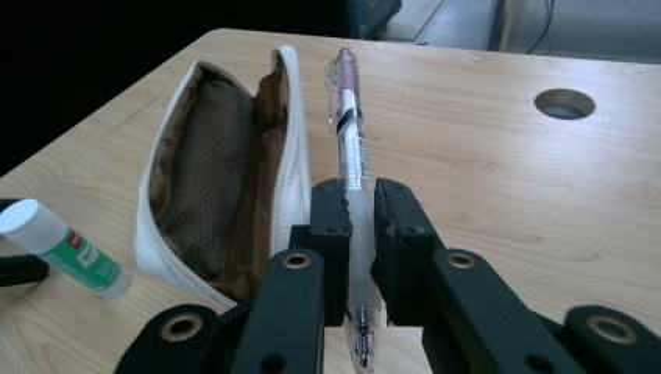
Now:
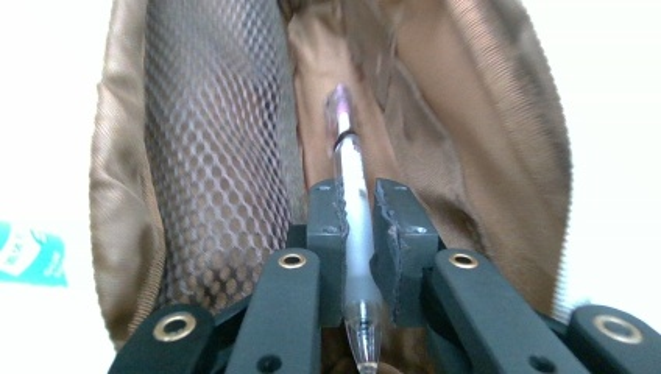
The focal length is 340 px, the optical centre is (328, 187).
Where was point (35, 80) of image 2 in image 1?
[89, 181]
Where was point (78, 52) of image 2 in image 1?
[119, 163]
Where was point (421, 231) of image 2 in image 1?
moved
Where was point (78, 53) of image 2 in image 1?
[119, 164]
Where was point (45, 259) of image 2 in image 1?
[99, 264]
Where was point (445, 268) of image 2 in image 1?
on the gripper
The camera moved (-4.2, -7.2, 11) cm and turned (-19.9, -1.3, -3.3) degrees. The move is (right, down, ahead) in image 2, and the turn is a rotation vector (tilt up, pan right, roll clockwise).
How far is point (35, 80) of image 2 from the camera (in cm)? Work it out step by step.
In image 1: (89, 181)
Lens distortion: small
With the camera's turn undone = (89, 181) rotated by (19.9, 1.3, 3.3) degrees = (87, 43)
Disparity in x = 87 - 35 = 52 px
Pixels from centre = 87 - 328 = -241 px
Depth = (focal length * move right - pixels from centre * move ahead) / disparity = (340 * (-4.2) - (-241) * 11) / 52 = (-1428 - (-2651)) / 52 = 1223 / 52 = 23.5 cm
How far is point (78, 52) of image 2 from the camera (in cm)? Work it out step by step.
In image 1: (119, 163)
Lens distortion: small
With the camera's turn undone = (119, 163) rotated by (19.9, 1.3, 3.3) degrees = (115, 24)
Disparity in x = 115 - 78 = 37 px
Pixels from centre = 115 - 328 = -213 px
Depth = (focal length * move right - pixels from centre * move ahead) / disparity = (340 * (-4.2) - (-213) * 11) / 37 = (-1428 - (-2343)) / 37 = 915 / 37 = 24.7 cm
